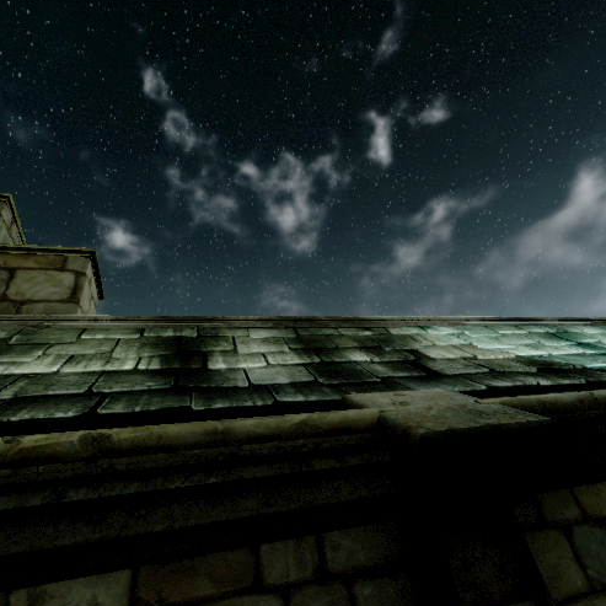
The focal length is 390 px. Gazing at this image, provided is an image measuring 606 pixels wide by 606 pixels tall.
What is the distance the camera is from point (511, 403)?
1969mm

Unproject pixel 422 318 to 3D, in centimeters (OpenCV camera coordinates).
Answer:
(142, 20, 451)

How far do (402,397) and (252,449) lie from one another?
936mm

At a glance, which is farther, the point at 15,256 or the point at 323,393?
the point at 15,256

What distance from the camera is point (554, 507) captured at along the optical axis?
6.29 feet

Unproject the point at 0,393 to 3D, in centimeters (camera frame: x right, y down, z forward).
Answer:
(-156, 48, 217)

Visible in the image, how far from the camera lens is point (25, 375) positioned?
8.28ft

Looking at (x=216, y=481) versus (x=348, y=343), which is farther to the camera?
(x=348, y=343)

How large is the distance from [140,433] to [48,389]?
1051mm

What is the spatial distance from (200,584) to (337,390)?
118 cm

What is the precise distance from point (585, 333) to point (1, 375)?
549cm

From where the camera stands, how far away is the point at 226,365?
281cm

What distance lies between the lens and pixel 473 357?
3336mm

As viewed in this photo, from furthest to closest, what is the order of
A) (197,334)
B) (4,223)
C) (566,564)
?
(4,223)
(197,334)
(566,564)

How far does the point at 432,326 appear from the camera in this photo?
13.8 feet

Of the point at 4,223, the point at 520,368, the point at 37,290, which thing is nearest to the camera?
the point at 520,368

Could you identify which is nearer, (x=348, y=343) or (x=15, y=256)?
(x=348, y=343)

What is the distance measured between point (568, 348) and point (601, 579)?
8.47ft

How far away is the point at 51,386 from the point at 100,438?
1.04m

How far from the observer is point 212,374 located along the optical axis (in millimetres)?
2629

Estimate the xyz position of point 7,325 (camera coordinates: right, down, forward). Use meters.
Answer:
(-2.31, 0.18, 3.29)

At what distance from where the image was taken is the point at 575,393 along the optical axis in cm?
211

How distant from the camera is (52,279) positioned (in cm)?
406
